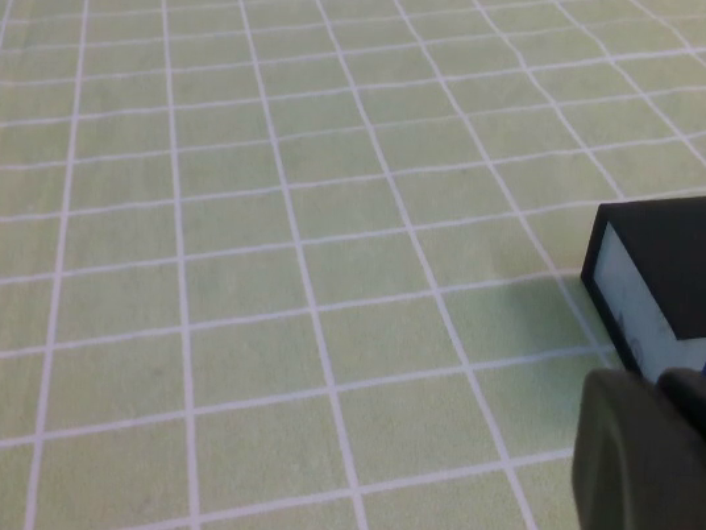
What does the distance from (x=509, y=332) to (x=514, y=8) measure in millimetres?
290

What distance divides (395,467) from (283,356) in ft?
0.21

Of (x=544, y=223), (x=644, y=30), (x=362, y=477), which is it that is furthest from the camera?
(x=644, y=30)

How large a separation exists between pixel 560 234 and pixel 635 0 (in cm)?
25.4

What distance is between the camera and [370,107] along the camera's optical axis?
0.43m

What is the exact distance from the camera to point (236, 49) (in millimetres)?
483

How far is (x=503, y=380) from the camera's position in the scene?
28.8 centimetres

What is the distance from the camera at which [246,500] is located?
0.26 m

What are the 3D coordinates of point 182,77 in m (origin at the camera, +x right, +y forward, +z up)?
(-0.098, 0.458, 0.108)

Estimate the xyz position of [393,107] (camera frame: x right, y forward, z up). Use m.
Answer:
(0.022, 0.430, 0.085)

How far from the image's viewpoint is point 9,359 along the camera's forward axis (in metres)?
0.30

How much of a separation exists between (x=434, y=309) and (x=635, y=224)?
0.08 metres

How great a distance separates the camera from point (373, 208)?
0.36 metres

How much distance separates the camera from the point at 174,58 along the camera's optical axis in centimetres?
47.5

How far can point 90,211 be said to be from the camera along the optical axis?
36.6 centimetres

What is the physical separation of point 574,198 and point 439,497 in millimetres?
170

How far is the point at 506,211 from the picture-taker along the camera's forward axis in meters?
0.36

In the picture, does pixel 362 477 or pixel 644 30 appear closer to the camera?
pixel 362 477

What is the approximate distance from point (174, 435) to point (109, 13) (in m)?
0.35

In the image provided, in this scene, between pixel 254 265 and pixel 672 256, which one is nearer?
pixel 672 256

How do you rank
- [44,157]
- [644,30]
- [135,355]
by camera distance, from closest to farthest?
1. [135,355]
2. [44,157]
3. [644,30]

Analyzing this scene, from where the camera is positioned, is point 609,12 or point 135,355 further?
point 609,12

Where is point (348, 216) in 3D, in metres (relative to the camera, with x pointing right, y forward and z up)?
(-0.002, 0.360, 0.022)
